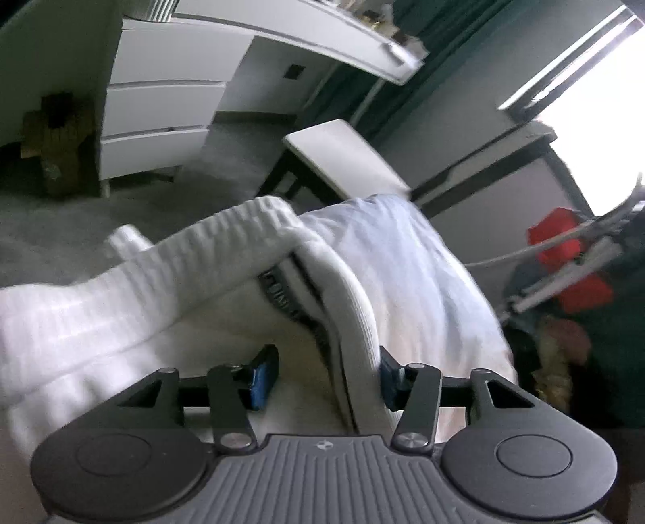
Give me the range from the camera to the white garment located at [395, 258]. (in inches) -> Around 12.0 inches
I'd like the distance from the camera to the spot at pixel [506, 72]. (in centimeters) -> Around 93.5 centimeters
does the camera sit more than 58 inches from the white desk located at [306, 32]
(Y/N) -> N
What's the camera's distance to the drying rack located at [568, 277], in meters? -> Around 0.665 meters
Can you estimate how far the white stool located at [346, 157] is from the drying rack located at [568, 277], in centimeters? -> Around 76.6 centimeters
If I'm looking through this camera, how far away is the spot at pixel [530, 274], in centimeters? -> Around 82.5 centimeters
